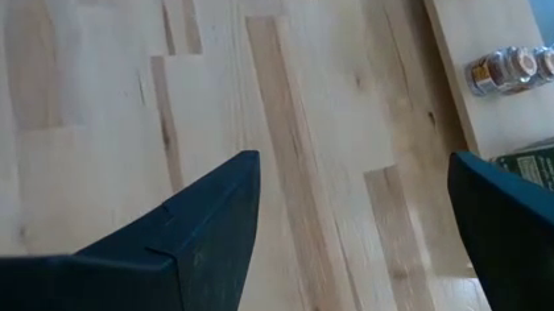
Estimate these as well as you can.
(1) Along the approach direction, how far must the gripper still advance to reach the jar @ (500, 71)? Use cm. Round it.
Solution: about 32 centimeters
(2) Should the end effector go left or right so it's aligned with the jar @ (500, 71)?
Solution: right
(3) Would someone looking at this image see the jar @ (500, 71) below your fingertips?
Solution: no
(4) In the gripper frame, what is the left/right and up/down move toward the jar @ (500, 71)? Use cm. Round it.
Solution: right by 18 centimeters; down by 7 centimeters
